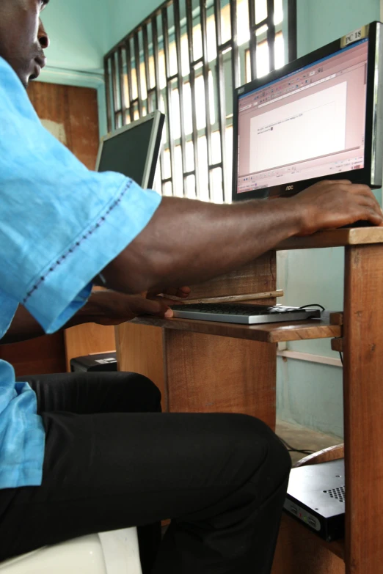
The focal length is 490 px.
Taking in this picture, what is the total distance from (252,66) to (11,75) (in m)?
1.99

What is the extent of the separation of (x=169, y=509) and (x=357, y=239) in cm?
51

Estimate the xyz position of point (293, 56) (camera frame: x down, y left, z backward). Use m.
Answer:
(-1.00, -0.44, -2.11)

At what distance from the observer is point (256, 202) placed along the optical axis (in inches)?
29.4

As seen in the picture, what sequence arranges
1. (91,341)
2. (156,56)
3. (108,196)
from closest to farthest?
(108,196), (91,341), (156,56)

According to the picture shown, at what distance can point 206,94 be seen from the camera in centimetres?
273

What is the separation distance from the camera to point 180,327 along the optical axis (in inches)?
39.6

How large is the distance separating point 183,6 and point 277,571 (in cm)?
301

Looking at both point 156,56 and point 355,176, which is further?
point 156,56

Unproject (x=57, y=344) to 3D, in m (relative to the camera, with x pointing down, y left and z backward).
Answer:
(0.34, 0.78, -2.87)

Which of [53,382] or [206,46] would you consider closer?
[53,382]

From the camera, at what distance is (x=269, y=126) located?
127 centimetres

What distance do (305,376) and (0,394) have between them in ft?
5.84

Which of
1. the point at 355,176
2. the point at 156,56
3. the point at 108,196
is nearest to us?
the point at 108,196

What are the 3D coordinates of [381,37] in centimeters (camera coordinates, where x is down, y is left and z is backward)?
(-49, -37, -97)

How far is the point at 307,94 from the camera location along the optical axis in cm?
115

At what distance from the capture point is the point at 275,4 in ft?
7.48

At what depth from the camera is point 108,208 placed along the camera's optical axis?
21.7 inches

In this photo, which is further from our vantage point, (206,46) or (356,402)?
(206,46)

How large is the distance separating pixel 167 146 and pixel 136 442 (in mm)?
2876

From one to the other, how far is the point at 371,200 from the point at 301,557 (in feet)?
2.60

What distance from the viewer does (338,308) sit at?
200cm

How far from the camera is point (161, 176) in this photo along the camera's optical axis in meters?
3.38
